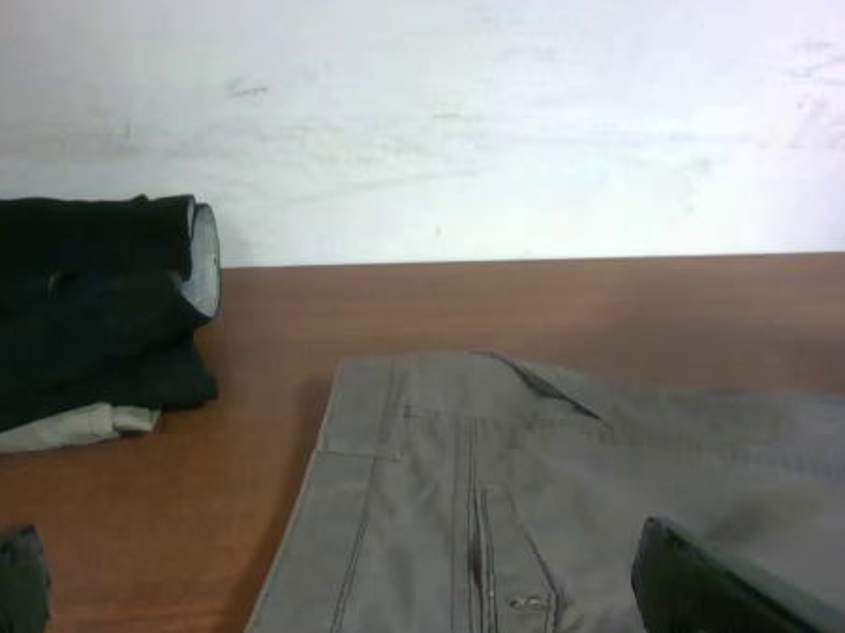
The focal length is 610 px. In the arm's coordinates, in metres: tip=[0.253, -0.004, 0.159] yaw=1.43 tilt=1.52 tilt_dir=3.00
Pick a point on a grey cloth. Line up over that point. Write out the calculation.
Grey cloth: at (496, 468)
Where the gripper would land: below the image
Error right in the image ~ 0.091 m
Error up in the image ~ 0.211 m
Image right, in the arm's axes = (cos(yaw), sin(yaw)) = (cos(1.43), sin(1.43)) = (0.140, 0.990)
Image up, in the arm's axes = (-sin(yaw), cos(yaw)) = (-0.990, 0.140)
Move = error right * image right + error up * image up = 0.091 * (0.140, 0.990) + 0.211 * (-0.990, 0.140) = (-0.196, 0.120) m
Goal = tip + move = (0.253, -0.004) + (-0.196, 0.120) = (0.057, 0.116) m
Distance to move = sqrt((-0.196)**2 + 0.120**2) = 0.230 m
Lined up already (within 0.02 m)? 0.230 >= 0.02, so no
